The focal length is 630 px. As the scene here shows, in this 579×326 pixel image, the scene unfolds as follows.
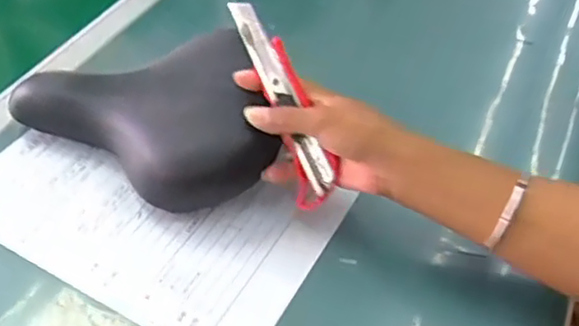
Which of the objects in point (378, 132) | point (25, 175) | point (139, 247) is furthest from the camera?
point (25, 175)

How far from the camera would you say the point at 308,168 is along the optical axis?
49.0cm

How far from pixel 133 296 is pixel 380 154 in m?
0.21

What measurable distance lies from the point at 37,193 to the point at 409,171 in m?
0.31

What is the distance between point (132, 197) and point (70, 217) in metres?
0.05

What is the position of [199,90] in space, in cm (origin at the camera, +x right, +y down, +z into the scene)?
(-7.6, -6.2, 52.9)

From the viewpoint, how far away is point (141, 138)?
512 millimetres

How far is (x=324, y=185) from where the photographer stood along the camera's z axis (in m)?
0.49

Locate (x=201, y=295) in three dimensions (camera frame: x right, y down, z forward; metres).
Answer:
(-0.064, 0.097, 0.461)

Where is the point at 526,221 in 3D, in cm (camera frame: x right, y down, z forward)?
(15.6, 3.9, 42.1)

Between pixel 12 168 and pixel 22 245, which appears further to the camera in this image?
pixel 12 168

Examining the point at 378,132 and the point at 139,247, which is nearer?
the point at 378,132

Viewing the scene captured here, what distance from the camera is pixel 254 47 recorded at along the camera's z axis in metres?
0.48

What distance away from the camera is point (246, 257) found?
1.596 feet

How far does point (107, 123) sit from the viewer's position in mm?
536

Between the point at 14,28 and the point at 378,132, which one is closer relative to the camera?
the point at 378,132

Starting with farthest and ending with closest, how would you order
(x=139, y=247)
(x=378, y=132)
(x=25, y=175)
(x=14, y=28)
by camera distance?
(x=14, y=28) → (x=25, y=175) → (x=139, y=247) → (x=378, y=132)

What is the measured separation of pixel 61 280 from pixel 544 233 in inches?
13.47

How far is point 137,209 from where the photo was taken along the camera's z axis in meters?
0.52

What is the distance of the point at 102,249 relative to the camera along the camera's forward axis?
0.49m

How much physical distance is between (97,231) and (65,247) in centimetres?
2.7

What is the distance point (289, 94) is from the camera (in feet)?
1.59

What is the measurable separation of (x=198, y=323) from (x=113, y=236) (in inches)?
4.25
